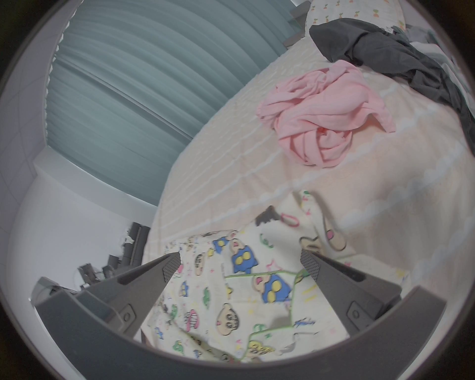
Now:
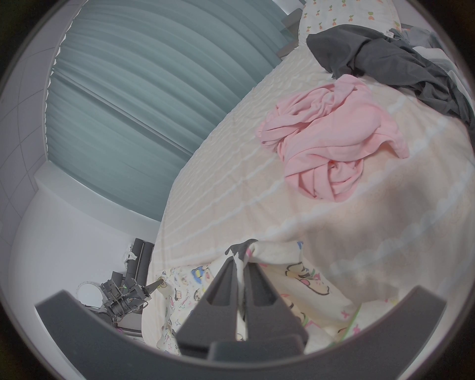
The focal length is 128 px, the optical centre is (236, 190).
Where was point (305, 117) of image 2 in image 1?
[300, 93]
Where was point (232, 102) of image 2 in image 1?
[235, 88]
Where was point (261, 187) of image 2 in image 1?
[258, 160]
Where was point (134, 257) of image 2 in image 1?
[131, 241]
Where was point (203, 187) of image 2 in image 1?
[203, 166]
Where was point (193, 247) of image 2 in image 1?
[189, 221]
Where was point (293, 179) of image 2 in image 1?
[284, 142]
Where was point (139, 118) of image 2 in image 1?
[141, 100]
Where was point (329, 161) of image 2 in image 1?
[319, 128]
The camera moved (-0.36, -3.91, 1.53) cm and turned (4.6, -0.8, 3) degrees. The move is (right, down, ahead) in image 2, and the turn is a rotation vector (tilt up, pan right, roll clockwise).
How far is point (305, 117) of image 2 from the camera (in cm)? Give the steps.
In image 1: (300, 93)
Lens distortion: too large to triangulate
Depth ≈ 15.2 cm
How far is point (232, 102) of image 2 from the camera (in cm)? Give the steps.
In image 1: (235, 88)
Lens distortion: too large to triangulate
Depth ≈ 102.9 cm
